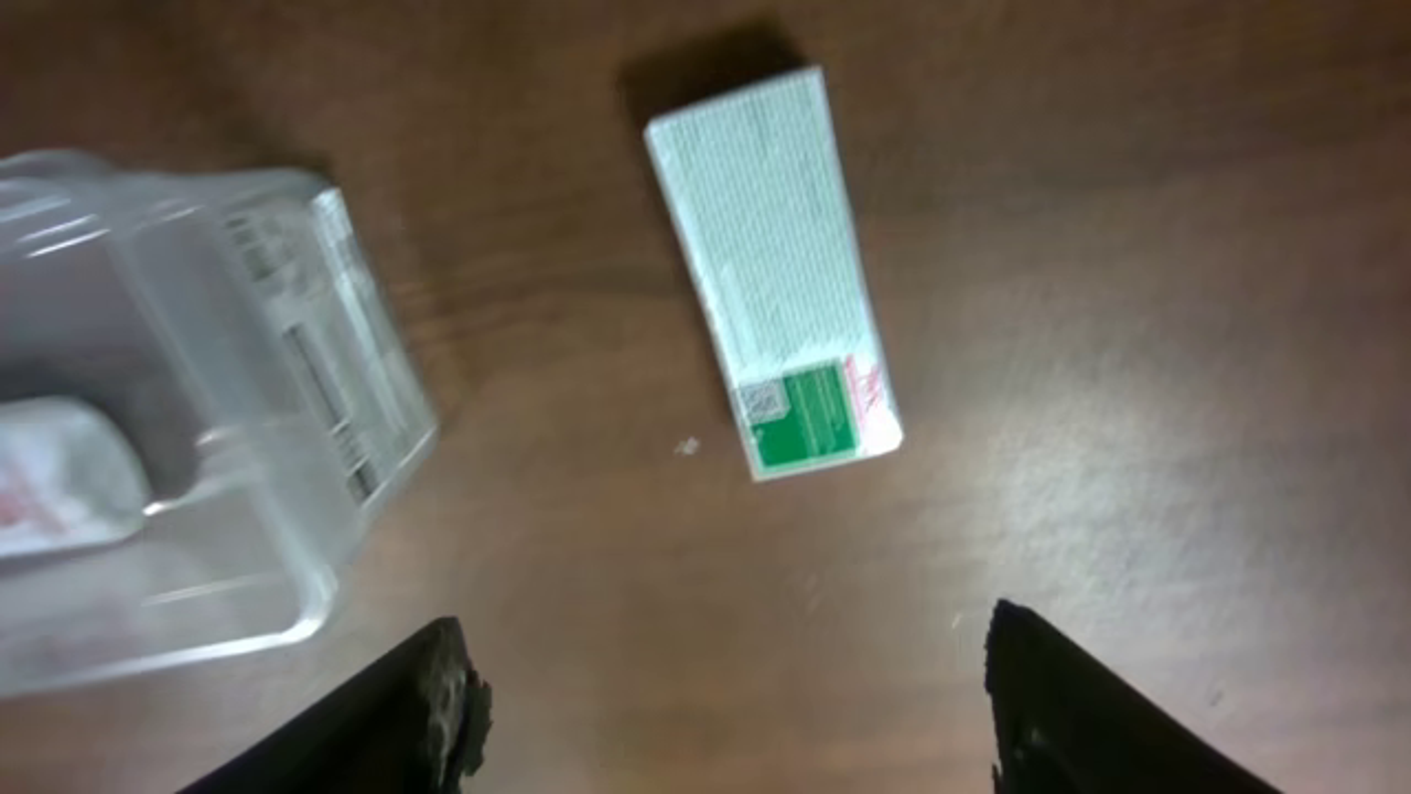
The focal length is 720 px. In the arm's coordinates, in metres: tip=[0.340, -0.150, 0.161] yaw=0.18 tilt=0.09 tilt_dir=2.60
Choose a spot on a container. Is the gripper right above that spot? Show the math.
Container: at (192, 316)
Where the gripper would land: (731, 340)
Error right in the image ≈ -0.126 m
Error up in the image ≈ 0.022 m
Image right, in the arm's axes = (cos(yaw), sin(yaw)) = (cos(0.18), sin(0.18)) = (0.984, 0.179)
Image up, in the arm's axes = (-sin(yaw), cos(yaw)) = (-0.179, 0.984)
Move = error right × image right + error up × image up = -0.126 × (0.984, 0.179) + 0.022 × (-0.179, 0.984) = (-0.128, -0.001) m
Goal = tip + move = (0.340, -0.150) + (-0.128, -0.001) = (0.212, -0.151) m
Distance to move = √((-0.128)² + (-0.001)²) = 0.128 m
Lined up (within 0.02 m)? 0.128 ≥ 0.02, so no
